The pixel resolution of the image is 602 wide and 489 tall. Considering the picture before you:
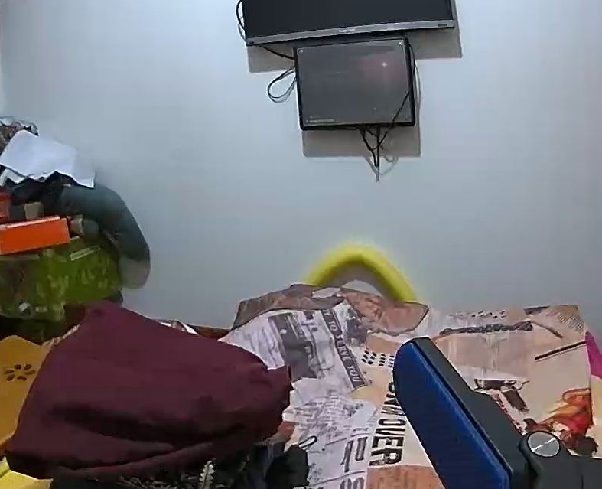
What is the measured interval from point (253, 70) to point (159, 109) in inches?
16.60

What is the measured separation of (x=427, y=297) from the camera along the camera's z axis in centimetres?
167.4

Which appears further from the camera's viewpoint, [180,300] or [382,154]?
[180,300]

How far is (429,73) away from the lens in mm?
1473

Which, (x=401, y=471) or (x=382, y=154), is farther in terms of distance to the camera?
(x=382, y=154)

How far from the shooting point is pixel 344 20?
142.6 cm

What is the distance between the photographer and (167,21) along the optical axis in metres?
1.64

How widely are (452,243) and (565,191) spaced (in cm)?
45.8

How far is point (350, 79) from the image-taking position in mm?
1472

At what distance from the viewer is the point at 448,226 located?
1.59 meters

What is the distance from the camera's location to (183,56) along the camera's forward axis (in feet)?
5.45

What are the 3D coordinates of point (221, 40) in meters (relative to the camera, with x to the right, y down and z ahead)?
(-0.271, -0.755, 1.612)

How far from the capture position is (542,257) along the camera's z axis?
153.0 centimetres

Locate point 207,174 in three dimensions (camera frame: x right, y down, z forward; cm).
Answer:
(-35.4, -26.9, 176.2)

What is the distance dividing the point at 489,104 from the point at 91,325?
1.39 metres

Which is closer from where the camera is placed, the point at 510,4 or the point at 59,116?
the point at 510,4

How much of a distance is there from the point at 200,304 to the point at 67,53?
49.54 inches

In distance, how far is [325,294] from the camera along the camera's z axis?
101.3 centimetres

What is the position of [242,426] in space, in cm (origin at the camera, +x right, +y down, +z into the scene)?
(-4.9, 17.6, 42.9)

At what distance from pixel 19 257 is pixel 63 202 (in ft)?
0.87

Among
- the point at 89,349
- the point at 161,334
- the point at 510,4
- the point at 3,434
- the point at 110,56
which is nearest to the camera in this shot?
the point at 89,349

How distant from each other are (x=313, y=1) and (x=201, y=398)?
1394 millimetres

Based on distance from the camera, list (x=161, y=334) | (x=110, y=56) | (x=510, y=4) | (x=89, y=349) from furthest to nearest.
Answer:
(x=110, y=56), (x=510, y=4), (x=161, y=334), (x=89, y=349)
